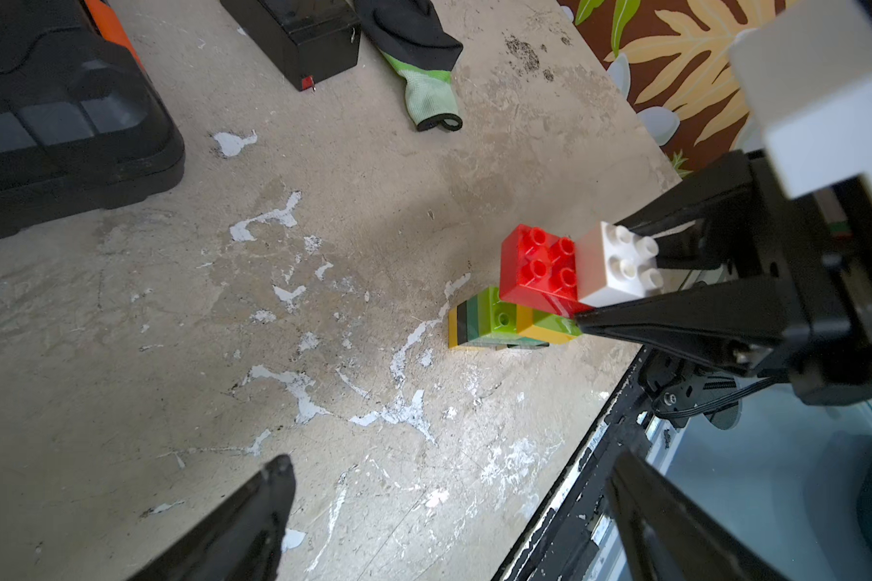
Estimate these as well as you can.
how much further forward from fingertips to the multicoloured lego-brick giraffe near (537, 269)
About 7.8 centimeters.
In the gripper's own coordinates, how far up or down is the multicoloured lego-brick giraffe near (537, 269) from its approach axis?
Up by 2.6 centimeters.
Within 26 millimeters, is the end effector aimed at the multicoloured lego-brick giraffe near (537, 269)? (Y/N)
N.
